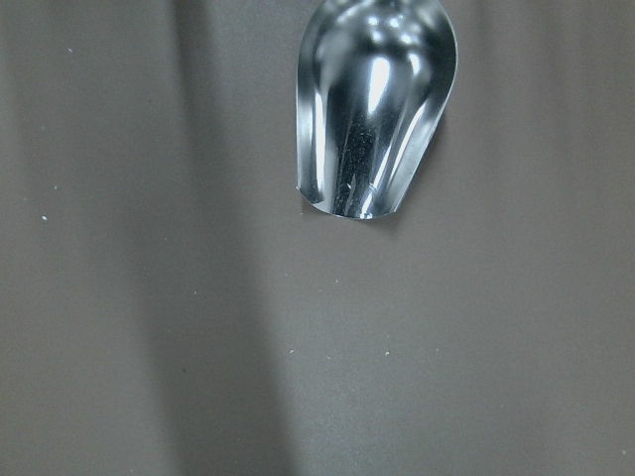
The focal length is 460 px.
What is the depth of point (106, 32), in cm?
31.5
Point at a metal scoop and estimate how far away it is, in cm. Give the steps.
Position in the image: (378, 64)
Edges: (297, 109), (443, 109)
Size in pixels = 443 - 297 = 146 px
Physical size ≈ 9.3 cm
Depth = focal length × physical size / size in pixels = 460 × 9.3 / 146 = 29.3 cm
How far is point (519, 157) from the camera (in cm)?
31.8
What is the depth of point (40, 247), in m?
0.327
